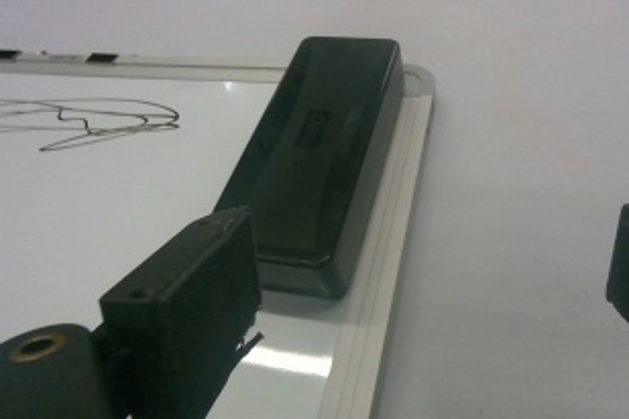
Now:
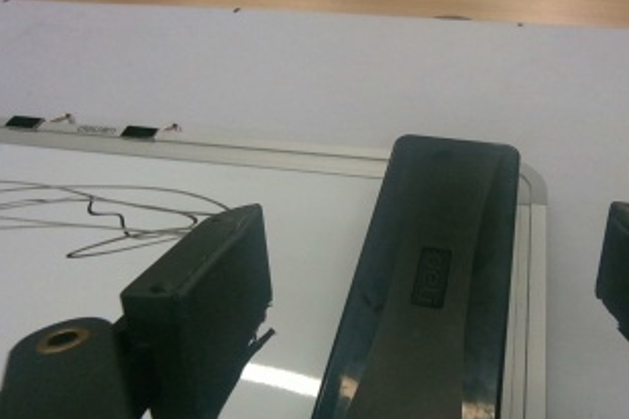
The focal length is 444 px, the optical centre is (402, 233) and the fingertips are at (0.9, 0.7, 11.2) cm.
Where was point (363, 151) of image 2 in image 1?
[284, 65]
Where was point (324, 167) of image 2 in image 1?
[251, 78]
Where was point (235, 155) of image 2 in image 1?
[181, 72]
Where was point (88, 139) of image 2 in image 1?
[59, 65]
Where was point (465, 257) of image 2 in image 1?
[341, 115]
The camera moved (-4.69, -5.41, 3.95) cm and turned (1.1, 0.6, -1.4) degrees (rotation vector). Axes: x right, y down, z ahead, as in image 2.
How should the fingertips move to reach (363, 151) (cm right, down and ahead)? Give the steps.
Match in image 1: (284, 65)
Lens distortion: small
Corrected for the turn = (284, 65) rotated by (-1.1, -0.6, 1.4) degrees = (284, 71)
Disparity in y = 71 − 151 = -80 px
Pixels from centre = 71 − 233 = -162 px
Depth = (focal length × move down − pixels from centre × move ahead) ÷ disparity = (444 × (-5.41) − (-162) × 3.95) ÷ (-80) = (-2402.04 − (-639.9)) ÷ (-80) = -1762.14 ÷ (-80) = 22.0 cm
Right of the camera = (x − centre x) × depth ÷ focal length = (363 − 402) × 22.0 ÷ 444 = -1.9 cm
Down from the camera = (y − centre y) × depth ÷ focal length = (151 − 233) × 22.0 ÷ 444 = -4.1 cm
Offset = (right, down, depth) − fingertips = (-1.9, -4.1, 22.0) − (0.9, 0.7, 11.2) = (-2.8, -4.8, 10.8) cm
If I closed now, would that point be between the fingertips? no
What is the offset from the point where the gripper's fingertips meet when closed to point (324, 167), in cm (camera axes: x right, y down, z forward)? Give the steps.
Match in image 1: (251, 78)
Lens distortion: small
Corrected for the turn = (251, 78) rotated by (-1.1, -0.6, 1.4) degrees = (251, 83)
Disparity in y = 83 − 167 = -84 px
Pixels from centre = 83 − 233 = -150 px
Depth = (focal length × move down − pixels from centre × move ahead) ÷ disparity = (444 × (-5.41) − (-150) × 3.95) ÷ (-84) = (-2402.04 − (-592.5)) ÷ (-84) = -1809.54 ÷ (-84) = 21.5 cm
Right of the camera = (x − centre x) × depth ÷ focal length = (324 − 402) × 21.5 ÷ 444 = -3.8 cm
Down from the camera = (y − centre y) × depth ÷ focal length = (167 − 233) × 21.5 ÷ 444 = -3.2 cm
Offset = (right, down, depth) − fingertips = (-3.8, -3.2, 21.5) − (0.9, 0.7, 11.2) = (-4.7, -3.9, 10.3) cm
If I closed now, would that point be between the fingertips? no
